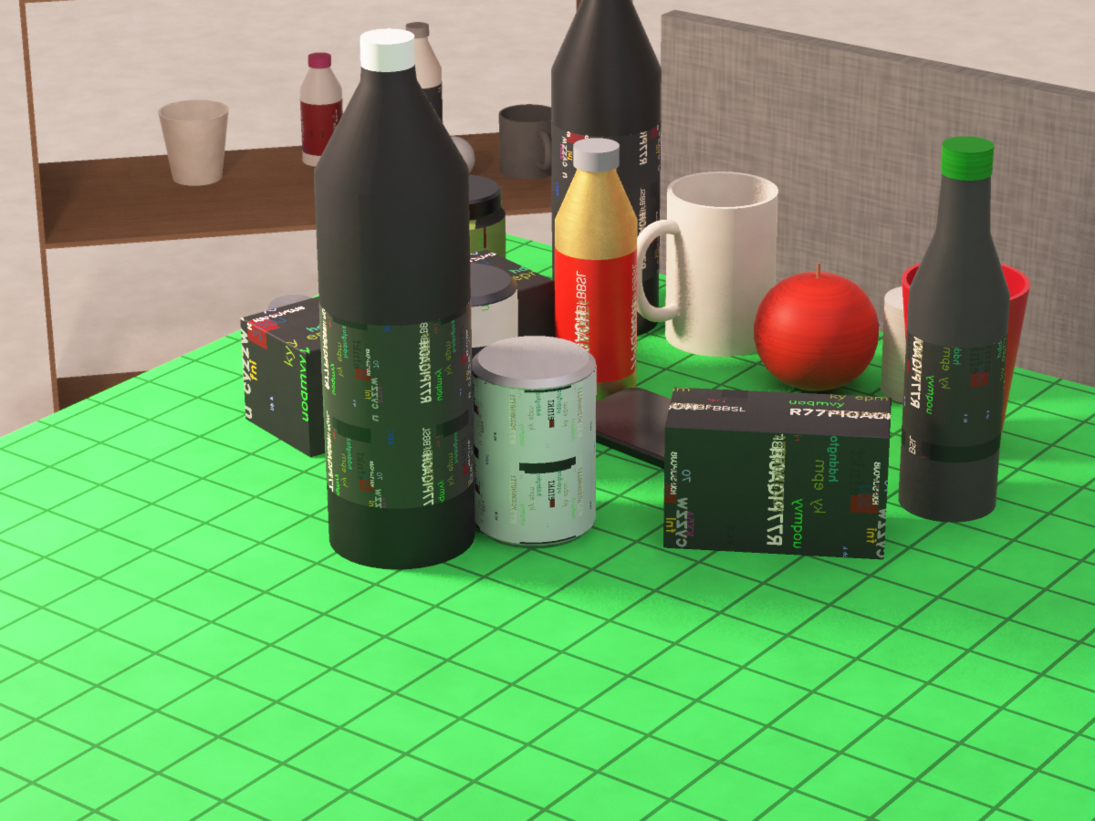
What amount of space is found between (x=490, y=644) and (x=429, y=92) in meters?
2.095

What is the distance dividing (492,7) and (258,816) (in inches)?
164.84

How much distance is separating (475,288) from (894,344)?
0.304 m

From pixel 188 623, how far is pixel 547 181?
2052mm

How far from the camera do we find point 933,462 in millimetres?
1673

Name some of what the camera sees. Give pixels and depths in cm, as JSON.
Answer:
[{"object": "can", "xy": [534, 441], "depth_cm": 162.3}, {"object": "box", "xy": [776, 472], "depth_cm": 162.6}]

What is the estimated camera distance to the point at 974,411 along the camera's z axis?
5.436ft

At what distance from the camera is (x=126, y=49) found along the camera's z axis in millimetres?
5207

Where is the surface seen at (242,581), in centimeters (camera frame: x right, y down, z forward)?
(-17.8, 10.0, 162.0)

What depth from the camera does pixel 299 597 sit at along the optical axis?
160.1 cm

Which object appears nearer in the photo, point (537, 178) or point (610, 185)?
point (610, 185)

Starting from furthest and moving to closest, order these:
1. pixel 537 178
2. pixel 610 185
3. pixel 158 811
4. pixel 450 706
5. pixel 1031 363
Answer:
pixel 537 178 > pixel 1031 363 > pixel 610 185 > pixel 450 706 > pixel 158 811

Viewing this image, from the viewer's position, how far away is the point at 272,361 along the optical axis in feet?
5.842

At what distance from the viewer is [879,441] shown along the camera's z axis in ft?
5.280

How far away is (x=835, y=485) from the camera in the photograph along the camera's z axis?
1625 millimetres

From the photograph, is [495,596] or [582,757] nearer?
[582,757]

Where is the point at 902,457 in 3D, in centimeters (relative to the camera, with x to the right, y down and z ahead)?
(21.7, 2.9, 169.7)

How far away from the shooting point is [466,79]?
197.77 inches
